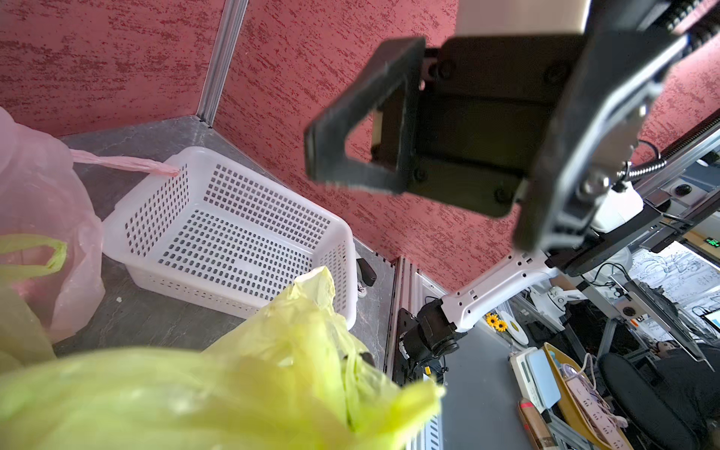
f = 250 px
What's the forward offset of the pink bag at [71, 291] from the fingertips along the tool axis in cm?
Around 12.7 cm.
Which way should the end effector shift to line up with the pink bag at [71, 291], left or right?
Left.
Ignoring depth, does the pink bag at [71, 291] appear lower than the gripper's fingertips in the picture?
No.
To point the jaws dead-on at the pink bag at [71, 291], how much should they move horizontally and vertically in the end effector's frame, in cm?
Left 27.5 cm, down 7.6 cm.
